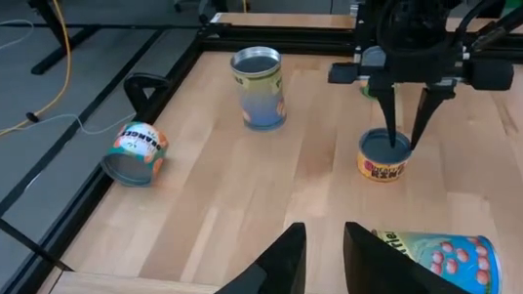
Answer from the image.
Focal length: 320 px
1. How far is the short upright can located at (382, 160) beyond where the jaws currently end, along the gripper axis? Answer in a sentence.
The forward distance from the fingertips along the approach axis to the short upright can located at (382, 160) is 26.8 centimetres.
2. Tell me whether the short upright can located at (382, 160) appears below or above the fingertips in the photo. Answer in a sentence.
The short upright can located at (382, 160) appears above the fingertips in the photo.
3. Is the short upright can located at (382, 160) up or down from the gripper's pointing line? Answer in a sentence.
In the gripper's own frame, pointing straight at the short upright can located at (382, 160) requires the gripper to move down.
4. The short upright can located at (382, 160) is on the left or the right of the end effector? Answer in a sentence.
To center on the short upright can located at (382, 160), the arm must translate right.
